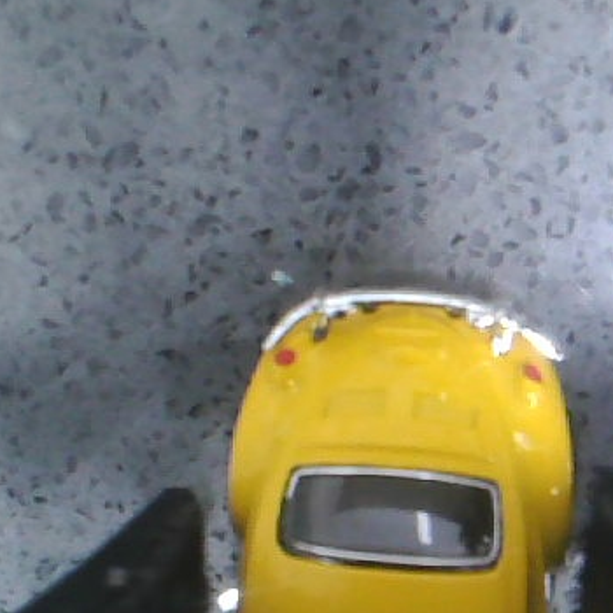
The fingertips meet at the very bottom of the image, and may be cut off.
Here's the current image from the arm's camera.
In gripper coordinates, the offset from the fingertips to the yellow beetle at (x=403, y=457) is 0.002 metres to the right, 0.026 metres up and 0.012 metres back.
